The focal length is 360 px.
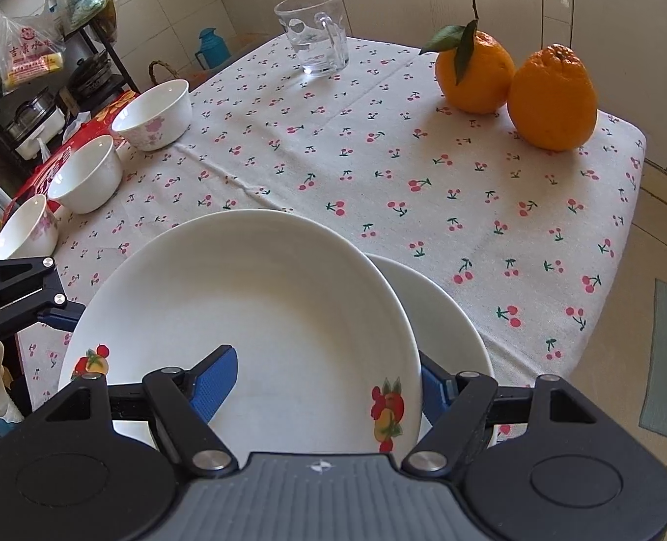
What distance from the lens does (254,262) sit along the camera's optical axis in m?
0.170

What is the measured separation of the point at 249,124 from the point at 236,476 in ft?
1.284

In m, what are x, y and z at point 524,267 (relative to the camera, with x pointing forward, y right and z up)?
(0.220, 0.126, 0.002)

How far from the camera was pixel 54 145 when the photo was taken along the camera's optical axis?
3.349 feet

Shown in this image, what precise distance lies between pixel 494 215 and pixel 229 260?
0.607ft

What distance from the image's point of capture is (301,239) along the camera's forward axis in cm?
15.9

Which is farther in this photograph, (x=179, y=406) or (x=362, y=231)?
(x=362, y=231)

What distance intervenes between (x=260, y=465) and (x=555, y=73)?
29.6cm

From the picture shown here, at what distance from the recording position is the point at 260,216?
164 mm

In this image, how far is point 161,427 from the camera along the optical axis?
6.7 cm

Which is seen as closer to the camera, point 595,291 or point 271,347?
point 271,347

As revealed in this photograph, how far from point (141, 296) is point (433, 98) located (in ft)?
1.063

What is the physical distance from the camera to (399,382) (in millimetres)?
123

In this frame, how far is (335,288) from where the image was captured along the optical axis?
0.153 metres

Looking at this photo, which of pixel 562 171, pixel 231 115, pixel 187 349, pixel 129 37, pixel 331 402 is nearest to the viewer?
pixel 331 402

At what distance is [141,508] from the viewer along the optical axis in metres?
0.041

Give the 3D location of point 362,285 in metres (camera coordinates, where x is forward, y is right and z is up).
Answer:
(0.145, 0.012, -0.006)

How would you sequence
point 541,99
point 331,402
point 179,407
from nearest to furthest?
point 179,407
point 331,402
point 541,99

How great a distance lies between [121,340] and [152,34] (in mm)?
1868

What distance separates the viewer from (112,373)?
0.153 meters

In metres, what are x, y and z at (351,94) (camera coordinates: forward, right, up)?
(0.367, 0.021, 0.192)

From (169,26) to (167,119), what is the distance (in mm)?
1603

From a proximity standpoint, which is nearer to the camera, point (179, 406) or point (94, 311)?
point (179, 406)
